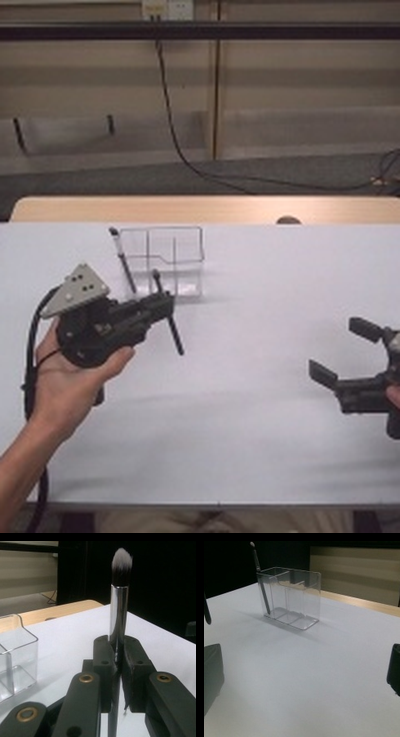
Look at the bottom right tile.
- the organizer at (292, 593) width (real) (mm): 126
